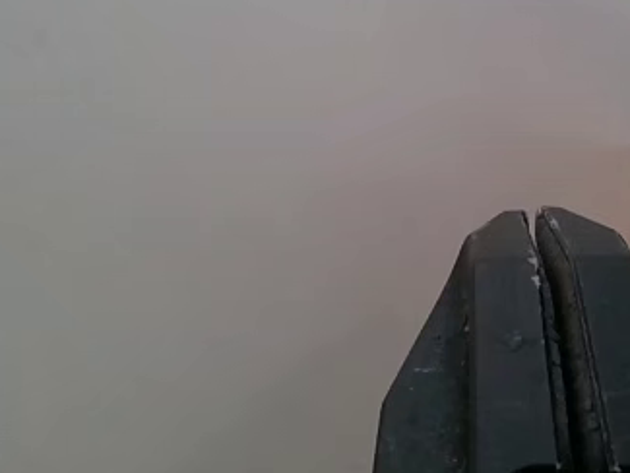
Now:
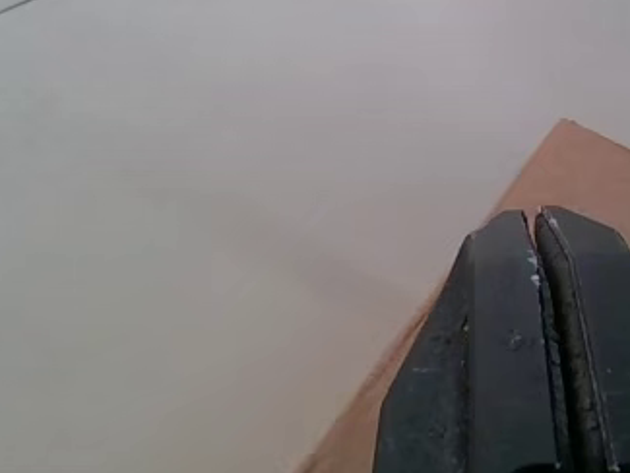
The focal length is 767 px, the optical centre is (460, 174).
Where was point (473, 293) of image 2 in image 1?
on the gripper
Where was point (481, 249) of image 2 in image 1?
on the gripper
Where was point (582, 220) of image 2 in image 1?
on the gripper
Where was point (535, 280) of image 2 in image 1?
on the gripper
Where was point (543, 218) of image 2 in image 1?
on the gripper
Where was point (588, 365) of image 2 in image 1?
on the gripper
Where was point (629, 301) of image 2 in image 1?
on the gripper
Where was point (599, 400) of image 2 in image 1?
on the gripper
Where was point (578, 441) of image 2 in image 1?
on the gripper
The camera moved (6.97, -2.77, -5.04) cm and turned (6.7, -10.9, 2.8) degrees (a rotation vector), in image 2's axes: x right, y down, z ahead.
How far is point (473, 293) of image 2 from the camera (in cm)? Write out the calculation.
Match in image 1: it moves with the camera, so can't triangulate
Estimated depth ~ 7.2 cm
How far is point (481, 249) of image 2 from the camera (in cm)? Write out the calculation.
Match in image 1: it moves with the camera, so can't triangulate
Estimated depth ~ 8.0 cm
